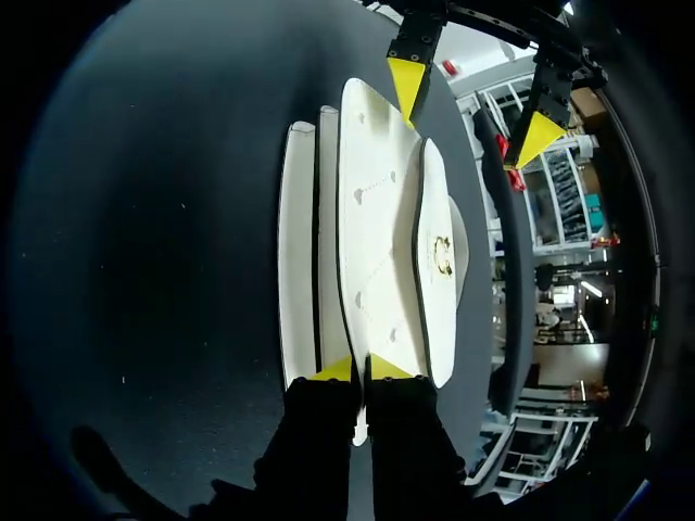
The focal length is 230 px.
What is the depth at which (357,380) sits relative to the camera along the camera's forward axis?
0.287 ft

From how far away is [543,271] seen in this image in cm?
129.3

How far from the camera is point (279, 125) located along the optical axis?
134 millimetres

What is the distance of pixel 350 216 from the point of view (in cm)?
10.1

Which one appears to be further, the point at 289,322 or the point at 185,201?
the point at 289,322

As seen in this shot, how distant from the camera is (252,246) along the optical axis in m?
0.121

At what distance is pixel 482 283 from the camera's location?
1.224 feet

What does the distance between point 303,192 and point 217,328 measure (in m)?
0.099

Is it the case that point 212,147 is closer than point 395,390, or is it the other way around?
point 395,390

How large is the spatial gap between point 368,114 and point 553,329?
206.33 inches

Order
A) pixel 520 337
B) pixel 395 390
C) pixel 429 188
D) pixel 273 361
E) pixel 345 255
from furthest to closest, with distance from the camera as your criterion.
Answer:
1. pixel 520 337
2. pixel 429 188
3. pixel 273 361
4. pixel 345 255
5. pixel 395 390

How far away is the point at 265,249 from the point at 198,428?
11.8 centimetres

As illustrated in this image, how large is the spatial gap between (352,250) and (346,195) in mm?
25

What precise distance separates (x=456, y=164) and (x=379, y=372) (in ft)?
1.240

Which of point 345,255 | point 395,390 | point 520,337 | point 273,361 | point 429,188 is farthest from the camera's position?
point 520,337

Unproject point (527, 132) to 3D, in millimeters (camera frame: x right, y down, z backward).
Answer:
(86, -70, -79)

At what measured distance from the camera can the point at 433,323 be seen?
0.450 ft

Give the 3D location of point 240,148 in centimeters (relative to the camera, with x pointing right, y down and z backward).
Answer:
(-7.5, -7.6, -11.6)

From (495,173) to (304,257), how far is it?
1012mm

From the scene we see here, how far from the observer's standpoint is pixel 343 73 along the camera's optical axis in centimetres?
18.0

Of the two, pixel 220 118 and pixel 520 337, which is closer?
pixel 220 118

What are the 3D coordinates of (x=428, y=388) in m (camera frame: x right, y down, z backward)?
(0.025, 0.044, -0.074)

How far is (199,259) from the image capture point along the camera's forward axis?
0.100 metres
